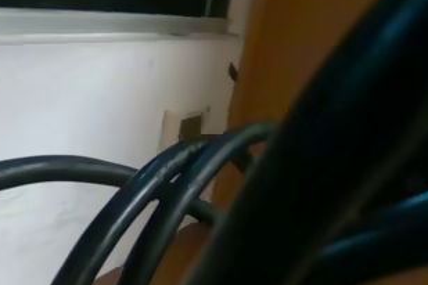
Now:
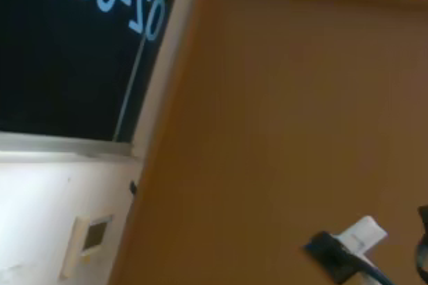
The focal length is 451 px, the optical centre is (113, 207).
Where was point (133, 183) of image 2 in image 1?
[233, 66]
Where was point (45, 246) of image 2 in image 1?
[130, 147]
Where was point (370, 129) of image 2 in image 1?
out of view
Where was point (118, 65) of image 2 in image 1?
out of view
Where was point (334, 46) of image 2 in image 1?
out of view
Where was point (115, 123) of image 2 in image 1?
out of view
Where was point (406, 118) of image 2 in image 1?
out of view
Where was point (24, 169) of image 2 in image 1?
[89, 51]
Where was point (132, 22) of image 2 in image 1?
out of view
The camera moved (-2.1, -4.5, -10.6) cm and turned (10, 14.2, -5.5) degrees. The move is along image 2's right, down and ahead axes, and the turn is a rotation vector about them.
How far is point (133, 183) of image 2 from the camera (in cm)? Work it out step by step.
In image 1: (233, 66)
Lens distortion: small
Corrected for the turn = (233, 66) rotated by (-10, -14.2, 5.5) degrees = (125, 158)
Shift in y = 158 - 183 = -25 px
Pixels from centre = 158 - 207 = -49 px
Depth = (focal length · move down - pixels from centre · move ahead) / shift = (451 · (-4.5) - (-49) · (-10.6)) / (-25) = (-2029.5 - 519.4) / (-25) = -2548.9 / (-25) = 102.0 cm
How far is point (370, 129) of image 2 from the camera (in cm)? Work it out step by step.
In image 1: out of view, so can't triangulate
Estimated depth ≈ 80.9 cm
